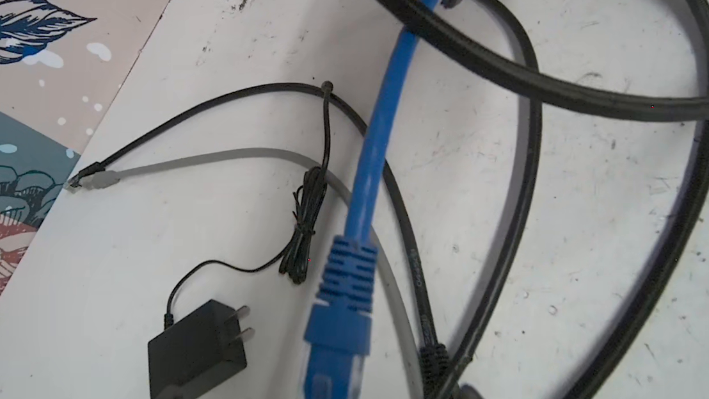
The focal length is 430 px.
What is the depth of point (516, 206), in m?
0.202
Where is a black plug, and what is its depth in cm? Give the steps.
Position in the image: (198, 355)
Endpoints: (150, 383), (240, 326)
Apparent span = √((240 - 150)² + (383 - 326)²) = 107 px
True span ≈ 5.7 cm
Distance = focal length · true span / apparent span = 430 · 5.7 / 107 = 22.9 cm
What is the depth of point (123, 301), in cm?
32.3
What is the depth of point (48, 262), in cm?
39.7
